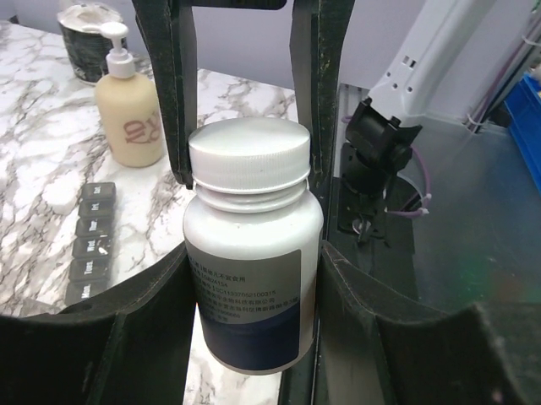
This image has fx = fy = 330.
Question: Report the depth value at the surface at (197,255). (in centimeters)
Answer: Around 10.8 cm

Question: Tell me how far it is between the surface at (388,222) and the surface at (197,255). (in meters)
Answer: Around 0.435 m

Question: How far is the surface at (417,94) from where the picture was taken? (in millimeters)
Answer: Around 376 mm

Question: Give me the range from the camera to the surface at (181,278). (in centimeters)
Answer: Around 11.4 cm

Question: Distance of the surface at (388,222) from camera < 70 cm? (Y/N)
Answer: Y

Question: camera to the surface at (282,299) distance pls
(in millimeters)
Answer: Around 112 mm

